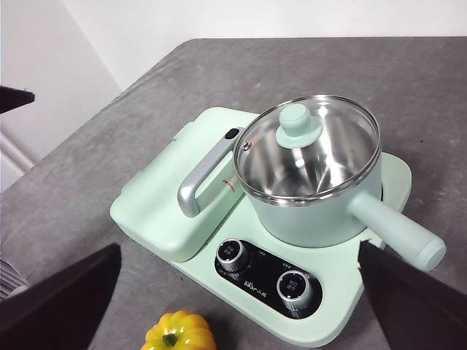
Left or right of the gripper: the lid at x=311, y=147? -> Right.
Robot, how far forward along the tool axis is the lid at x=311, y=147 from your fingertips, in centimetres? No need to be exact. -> 21 centimetres.
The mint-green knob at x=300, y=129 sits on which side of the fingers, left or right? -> Right.
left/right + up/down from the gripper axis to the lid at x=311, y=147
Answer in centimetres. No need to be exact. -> Right 7 centimetres / down 2 centimetres.
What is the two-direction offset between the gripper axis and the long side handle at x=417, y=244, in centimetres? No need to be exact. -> Right 14 centimetres / down 8 centimetres.
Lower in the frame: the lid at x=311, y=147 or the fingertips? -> The fingertips.
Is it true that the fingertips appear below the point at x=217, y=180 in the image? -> Yes.
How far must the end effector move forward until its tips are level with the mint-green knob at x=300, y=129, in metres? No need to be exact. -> 0.21 metres.
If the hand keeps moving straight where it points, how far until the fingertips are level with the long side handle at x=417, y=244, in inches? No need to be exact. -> 5 inches.
